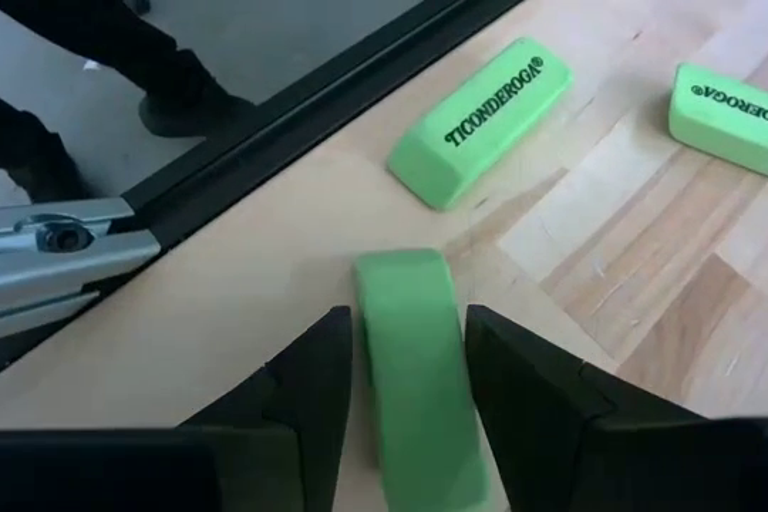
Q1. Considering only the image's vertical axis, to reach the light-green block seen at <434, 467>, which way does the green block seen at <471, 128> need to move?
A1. down

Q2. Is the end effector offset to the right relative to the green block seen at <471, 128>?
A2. no

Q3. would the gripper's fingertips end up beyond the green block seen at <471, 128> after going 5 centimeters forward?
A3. yes

